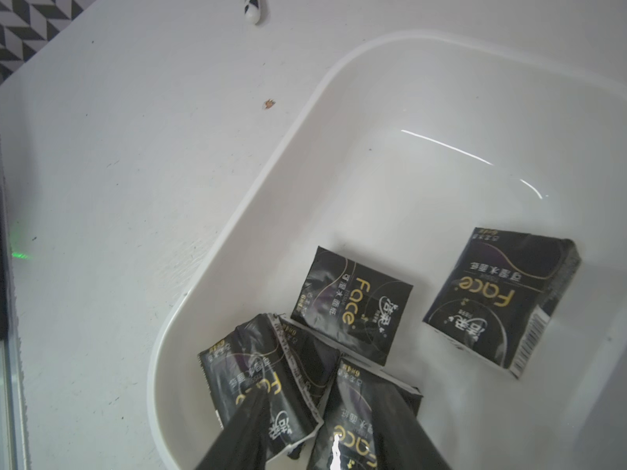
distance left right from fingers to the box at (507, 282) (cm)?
10.2 cm to the right.
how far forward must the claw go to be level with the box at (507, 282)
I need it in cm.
4.8 cm.
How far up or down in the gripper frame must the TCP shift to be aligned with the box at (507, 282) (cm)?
1.2 cm up.
